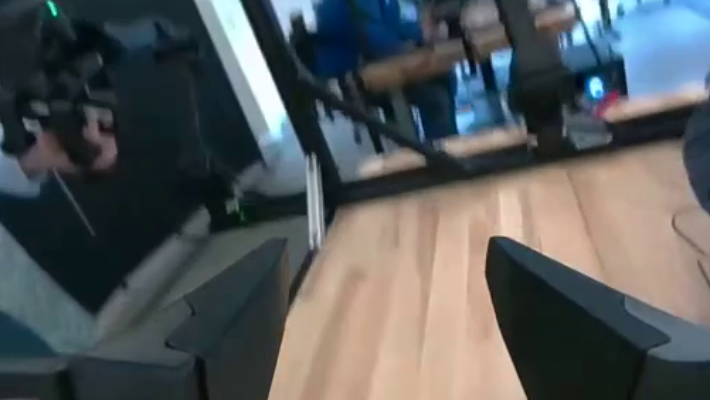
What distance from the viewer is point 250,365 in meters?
0.078

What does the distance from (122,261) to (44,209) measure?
1.931ft

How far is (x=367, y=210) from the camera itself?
0.787 metres

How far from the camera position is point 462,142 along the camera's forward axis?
860mm

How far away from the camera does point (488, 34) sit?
1590 mm

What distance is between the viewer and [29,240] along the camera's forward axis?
7.395ft

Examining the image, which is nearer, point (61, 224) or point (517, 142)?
point (517, 142)

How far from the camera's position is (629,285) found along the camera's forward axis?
0.447 metres

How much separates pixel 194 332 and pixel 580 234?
552 millimetres

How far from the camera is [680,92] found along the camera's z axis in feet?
2.421

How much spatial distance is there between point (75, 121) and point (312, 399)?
38.9 centimetres

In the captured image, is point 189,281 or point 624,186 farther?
point 189,281

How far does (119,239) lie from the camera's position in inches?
109.68

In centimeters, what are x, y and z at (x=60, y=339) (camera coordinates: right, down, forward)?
(-145.5, 68.8, 228.1)

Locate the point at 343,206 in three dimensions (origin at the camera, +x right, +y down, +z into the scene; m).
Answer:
(-0.021, 0.011, 0.838)

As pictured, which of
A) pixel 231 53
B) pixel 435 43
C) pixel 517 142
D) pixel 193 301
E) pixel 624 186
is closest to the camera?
pixel 193 301

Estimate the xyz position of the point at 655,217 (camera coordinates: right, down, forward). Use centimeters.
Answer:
(33.8, 2.0, 51.6)

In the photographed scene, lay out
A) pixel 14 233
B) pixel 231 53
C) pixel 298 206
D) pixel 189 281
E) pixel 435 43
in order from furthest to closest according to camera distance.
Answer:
pixel 231 53, pixel 189 281, pixel 14 233, pixel 435 43, pixel 298 206

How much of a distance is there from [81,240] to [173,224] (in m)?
0.730

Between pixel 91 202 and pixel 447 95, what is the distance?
2077 mm

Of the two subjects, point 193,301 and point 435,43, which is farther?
point 435,43

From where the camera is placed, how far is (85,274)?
2.541 meters

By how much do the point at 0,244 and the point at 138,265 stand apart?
871mm
